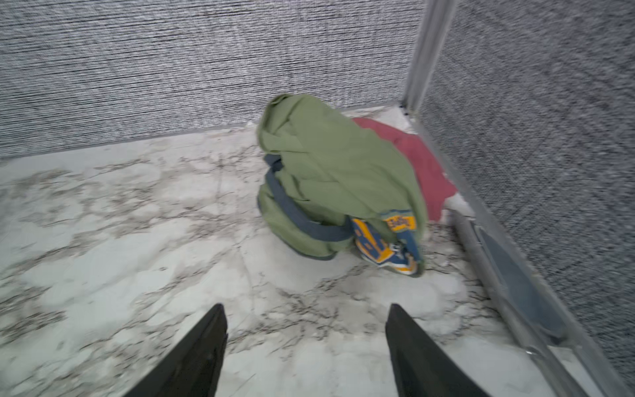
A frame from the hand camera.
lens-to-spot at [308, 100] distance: 10.8 in
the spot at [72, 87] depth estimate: 16.3 in
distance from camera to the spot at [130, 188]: 15.1 in
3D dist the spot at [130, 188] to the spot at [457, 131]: 23.8 in
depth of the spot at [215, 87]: 18.0 in
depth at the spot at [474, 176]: 16.0 in
